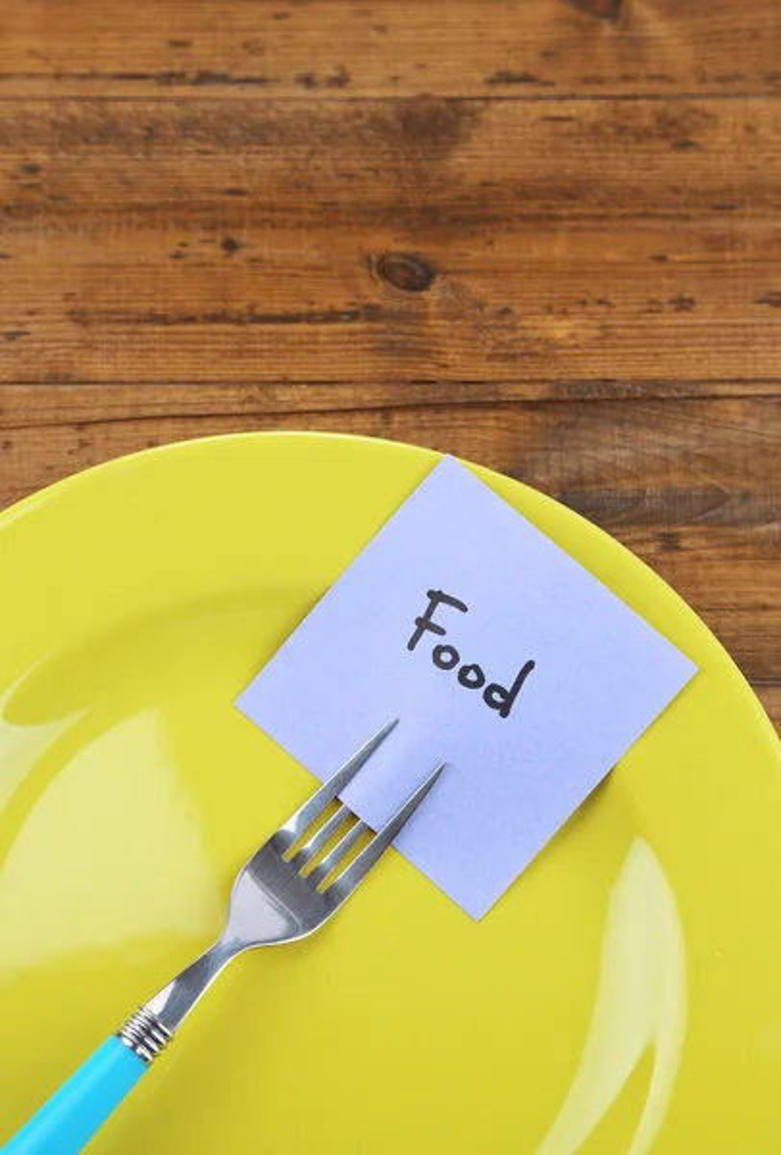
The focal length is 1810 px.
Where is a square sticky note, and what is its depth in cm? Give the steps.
Location: (470, 682)
Edge pixels: (358, 559), (578, 805)
Apparent size = sqrt((578 - 358)^2 + (805 - 559)^2) = 330 px
Physical size ≈ 7.7 cm
Depth = focal length * physical size / apparent size = 1810 * 7.7 / 330 = 42.2 cm
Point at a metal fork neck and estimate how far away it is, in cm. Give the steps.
Location: (191, 984)
Edge pixels: (158, 1019), (235, 942)
Apparent size = sqrt((235 - 158)^2 + (1019 - 942)^2) = 109 px
Physical size ≈ 2.4 cm
Depth = focal length * physical size / apparent size = 1810 * 2.4 / 109 = 39.9 cm
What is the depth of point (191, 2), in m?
0.48
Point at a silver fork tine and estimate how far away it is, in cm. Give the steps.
Location: (379, 844)
Edge pixels: (331, 901), (443, 763)
Apparent size = sqrt((443 - 331)^2 + (901 - 763)^2) = 178 px
Physical size ≈ 4.1 cm
Depth = focal length * physical size / apparent size = 1810 * 4.1 / 178 = 41.7 cm
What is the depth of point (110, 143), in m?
0.47
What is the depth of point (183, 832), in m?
0.42
